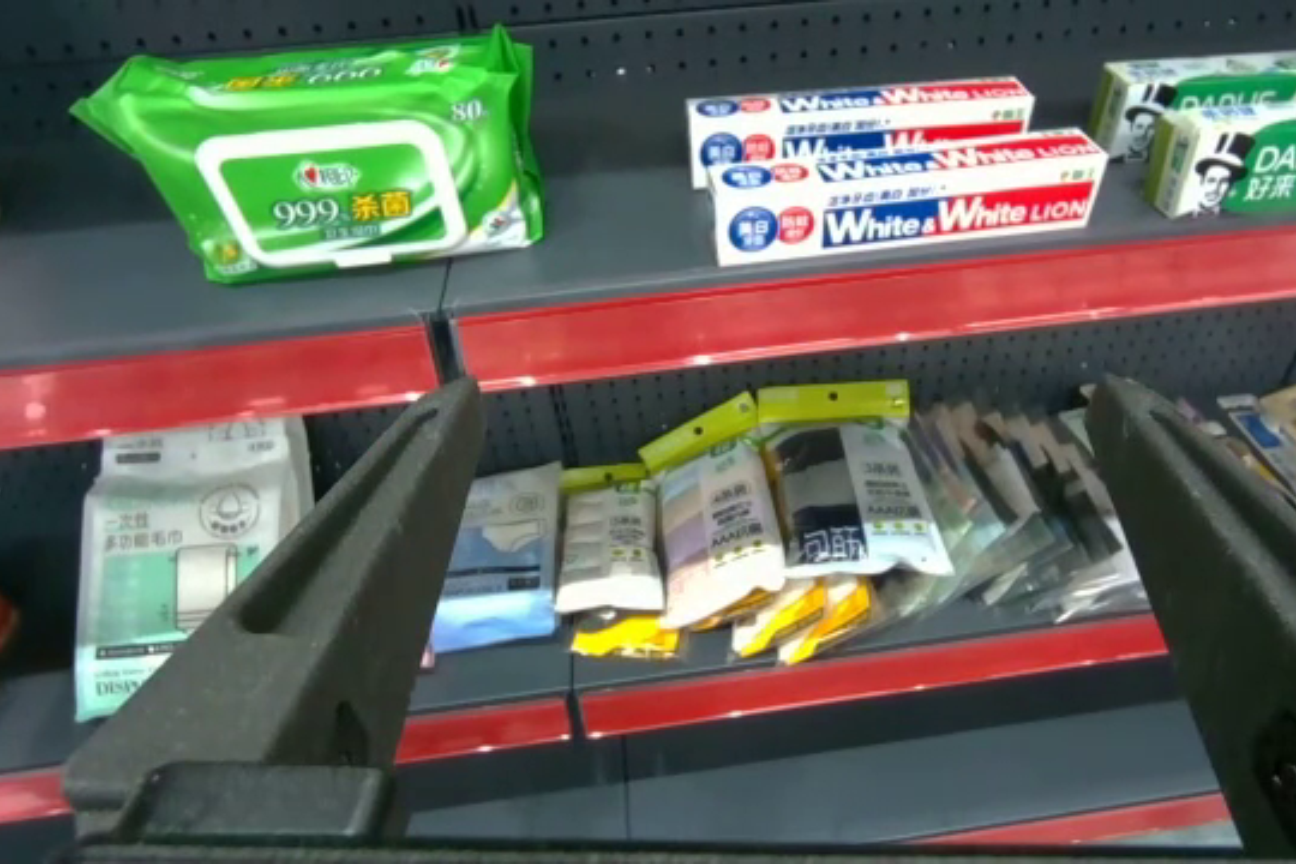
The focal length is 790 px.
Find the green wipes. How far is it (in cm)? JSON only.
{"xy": [315, 157], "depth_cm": 38.9}
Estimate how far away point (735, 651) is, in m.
0.71
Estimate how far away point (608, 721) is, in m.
0.71
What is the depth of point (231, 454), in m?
0.73
